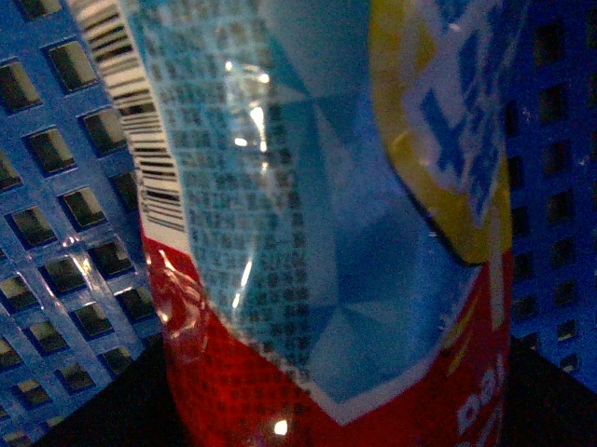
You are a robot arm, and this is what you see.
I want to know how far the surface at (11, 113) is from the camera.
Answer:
about 82 mm
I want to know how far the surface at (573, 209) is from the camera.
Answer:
about 102 mm
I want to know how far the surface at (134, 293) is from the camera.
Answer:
about 101 mm
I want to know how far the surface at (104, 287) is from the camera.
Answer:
about 99 mm
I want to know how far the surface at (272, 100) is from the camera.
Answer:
about 45 mm
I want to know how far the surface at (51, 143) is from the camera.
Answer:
about 86 mm
